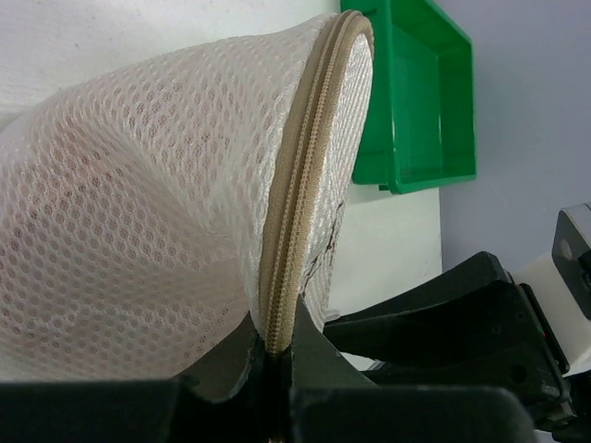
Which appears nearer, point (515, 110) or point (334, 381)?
point (334, 381)

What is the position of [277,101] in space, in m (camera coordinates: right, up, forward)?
(-0.004, 0.030, 0.100)

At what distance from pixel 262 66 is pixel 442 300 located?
154mm

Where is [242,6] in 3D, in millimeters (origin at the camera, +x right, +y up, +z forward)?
(-43, 175, 321)

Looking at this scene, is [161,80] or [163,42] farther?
[163,42]

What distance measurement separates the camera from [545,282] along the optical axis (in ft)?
0.642

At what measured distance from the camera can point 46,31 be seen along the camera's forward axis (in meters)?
0.208

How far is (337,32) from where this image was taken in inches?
4.18

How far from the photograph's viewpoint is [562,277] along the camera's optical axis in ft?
0.618

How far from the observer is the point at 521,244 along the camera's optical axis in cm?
69.3

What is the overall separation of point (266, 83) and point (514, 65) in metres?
0.719

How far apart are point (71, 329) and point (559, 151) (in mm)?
742

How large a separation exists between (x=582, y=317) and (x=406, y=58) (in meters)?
0.504

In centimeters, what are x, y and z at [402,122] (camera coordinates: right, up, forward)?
(15.9, 14.7, 57.7)

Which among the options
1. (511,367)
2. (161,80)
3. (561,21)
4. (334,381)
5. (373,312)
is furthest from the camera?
(561,21)

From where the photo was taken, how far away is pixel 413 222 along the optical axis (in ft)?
2.018

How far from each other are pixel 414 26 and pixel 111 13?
0.458 meters

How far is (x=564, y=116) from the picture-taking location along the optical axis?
0.632 metres

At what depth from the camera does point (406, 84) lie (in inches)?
23.09

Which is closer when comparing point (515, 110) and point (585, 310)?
point (585, 310)

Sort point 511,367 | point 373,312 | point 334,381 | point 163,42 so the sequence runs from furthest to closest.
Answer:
point 163,42, point 373,312, point 511,367, point 334,381

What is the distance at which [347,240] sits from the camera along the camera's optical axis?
0.451 m

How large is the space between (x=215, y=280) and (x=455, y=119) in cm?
68.3
